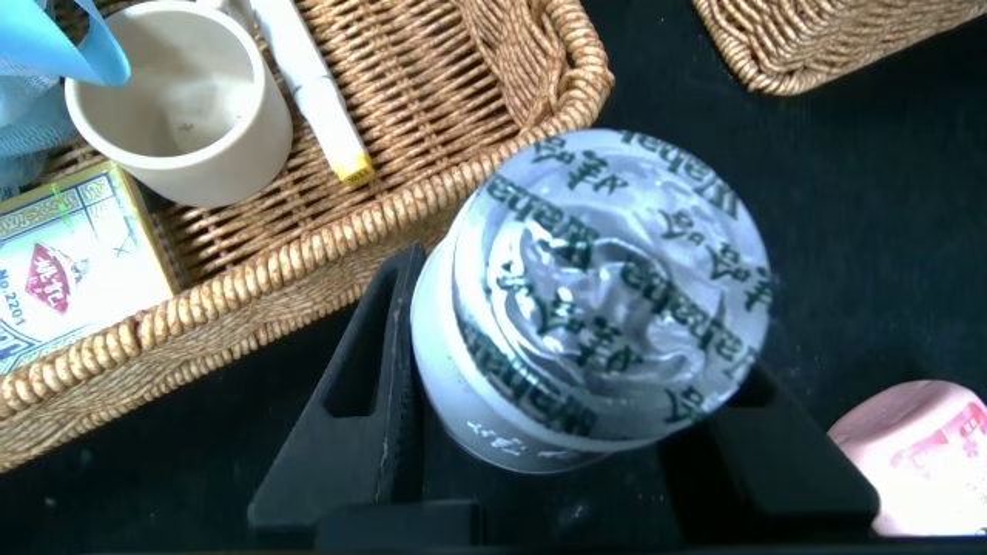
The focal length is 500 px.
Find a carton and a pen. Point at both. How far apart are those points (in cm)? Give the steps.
Carton: pixel (77, 255), depth: about 15.2 cm
Pen: pixel (309, 85), depth: about 17.9 cm
Offset across the image: about 8.8 cm
Depth offset = 17.9 - 15.2 = 2.7 cm
Distance = sqrt(offset across the image^2 + depth offset^2) = sqrt(8.8^2 + 2.7^2) = 9.2 cm
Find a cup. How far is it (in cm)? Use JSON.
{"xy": [178, 100], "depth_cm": 17.3}
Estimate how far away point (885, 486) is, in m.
0.165
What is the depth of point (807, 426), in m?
0.076
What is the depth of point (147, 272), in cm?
15.4
